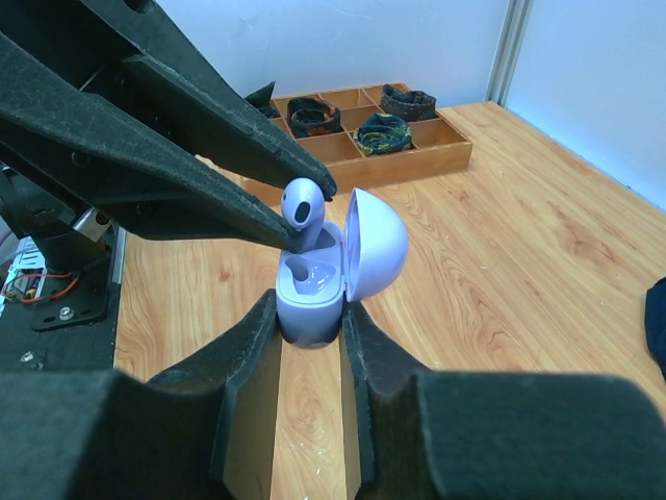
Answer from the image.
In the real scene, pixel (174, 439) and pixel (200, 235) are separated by 10.6cm, point to point.
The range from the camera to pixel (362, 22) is 70.4cm.
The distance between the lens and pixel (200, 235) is 14.8cm.
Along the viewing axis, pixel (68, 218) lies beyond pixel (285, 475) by 8.9cm.
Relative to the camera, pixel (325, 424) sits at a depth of 33.9cm.
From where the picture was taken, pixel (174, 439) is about 5.0cm away.
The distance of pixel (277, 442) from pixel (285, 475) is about 2.7cm.
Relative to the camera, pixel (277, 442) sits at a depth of 32.8cm.
